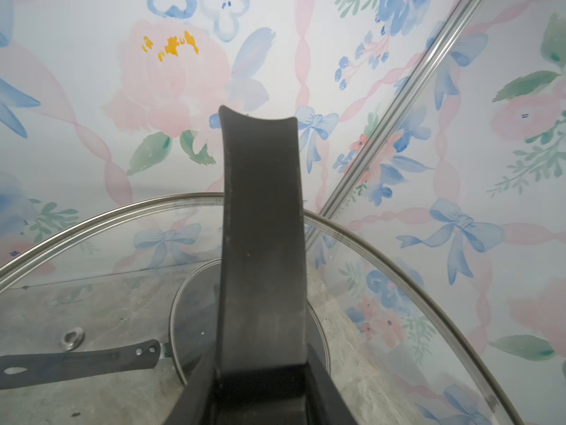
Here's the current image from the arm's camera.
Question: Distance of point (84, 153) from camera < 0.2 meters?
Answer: No.

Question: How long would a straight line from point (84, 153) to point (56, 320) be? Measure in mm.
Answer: About 259 millimeters.

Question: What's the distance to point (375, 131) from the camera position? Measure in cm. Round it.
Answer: About 72 centimeters.

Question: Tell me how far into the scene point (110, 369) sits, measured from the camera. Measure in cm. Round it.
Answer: About 27 centimeters.

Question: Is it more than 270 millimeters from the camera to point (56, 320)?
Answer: Yes.

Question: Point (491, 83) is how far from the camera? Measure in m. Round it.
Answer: About 0.58 meters.

